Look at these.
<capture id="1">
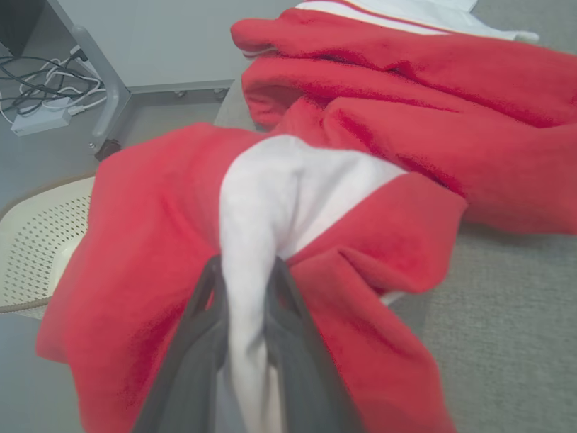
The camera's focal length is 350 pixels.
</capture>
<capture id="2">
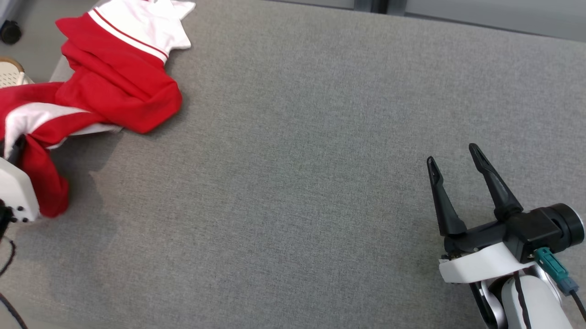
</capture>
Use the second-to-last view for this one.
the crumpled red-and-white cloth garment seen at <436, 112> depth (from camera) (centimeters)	17
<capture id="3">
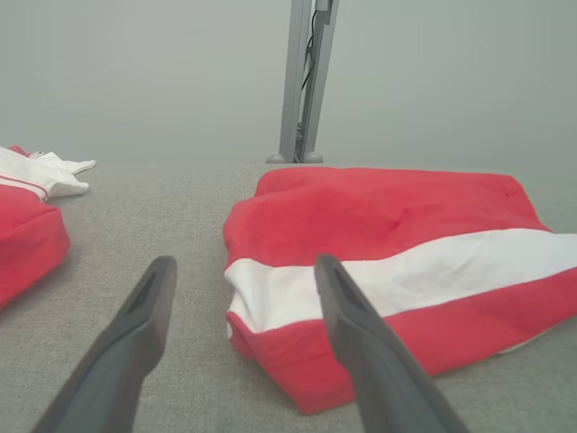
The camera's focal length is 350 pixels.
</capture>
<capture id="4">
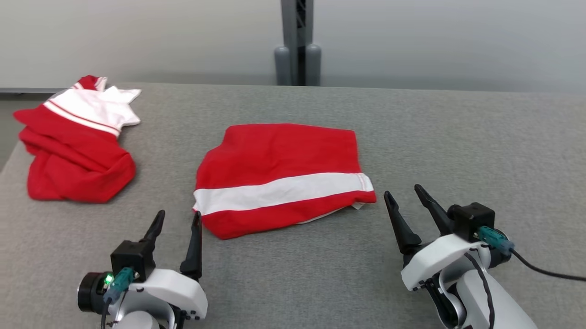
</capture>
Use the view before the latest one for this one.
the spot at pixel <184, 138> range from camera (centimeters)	63
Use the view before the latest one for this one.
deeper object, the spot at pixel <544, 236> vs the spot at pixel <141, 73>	spot at pixel <141, 73>
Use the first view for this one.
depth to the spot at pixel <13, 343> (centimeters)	60
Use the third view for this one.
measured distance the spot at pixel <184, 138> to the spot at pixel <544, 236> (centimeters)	55
